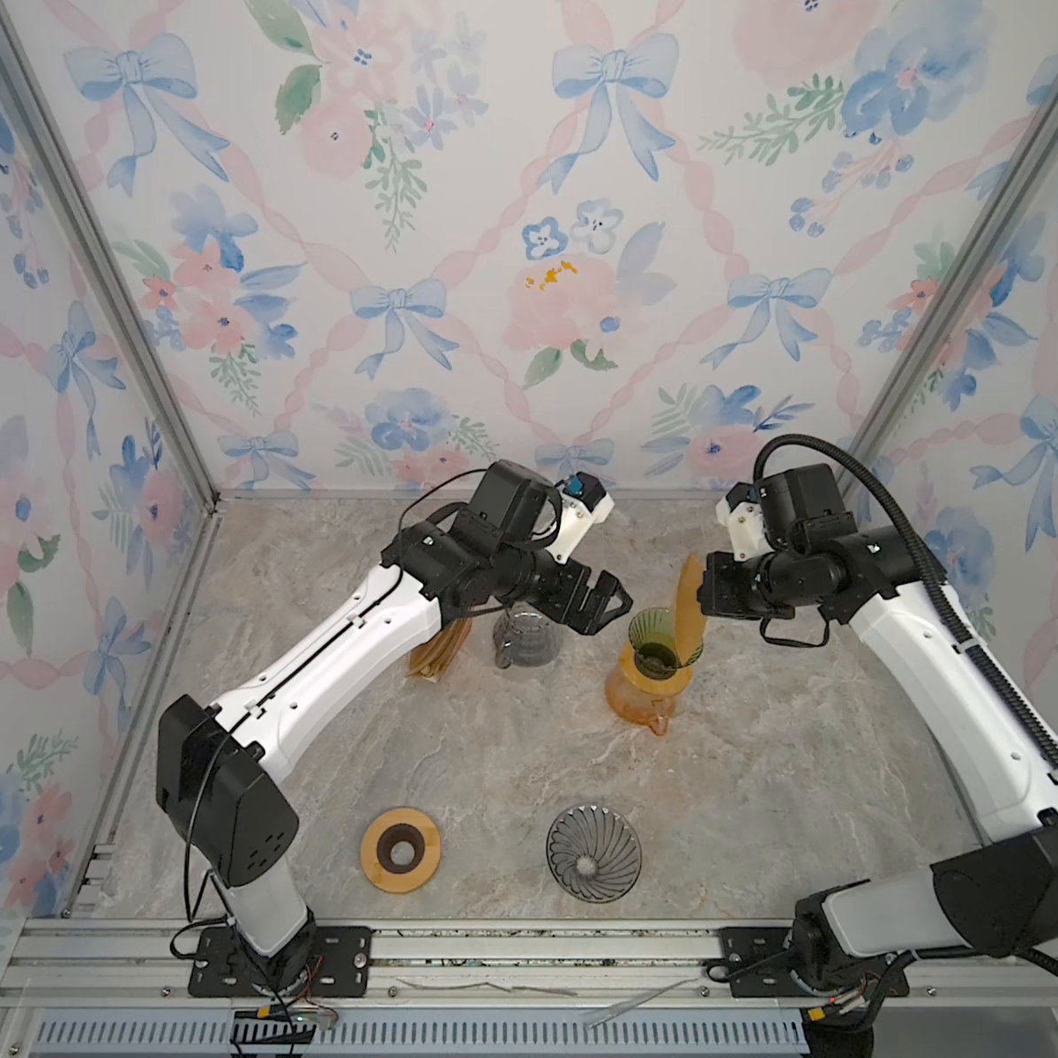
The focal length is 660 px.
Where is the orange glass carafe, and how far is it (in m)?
(641, 700), 0.882 m
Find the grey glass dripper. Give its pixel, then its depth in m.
(593, 853), 0.814 m
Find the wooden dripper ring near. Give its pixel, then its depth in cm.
(401, 850), 83.6 cm
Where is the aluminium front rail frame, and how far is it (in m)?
(438, 990), 0.741 m
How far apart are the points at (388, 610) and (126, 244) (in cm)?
75.8
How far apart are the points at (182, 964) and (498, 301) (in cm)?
96.1
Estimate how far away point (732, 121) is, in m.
0.823
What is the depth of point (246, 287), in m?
0.972
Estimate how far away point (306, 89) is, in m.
0.792
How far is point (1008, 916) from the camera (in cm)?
42.7
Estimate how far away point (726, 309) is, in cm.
101.2
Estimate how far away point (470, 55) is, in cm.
77.0
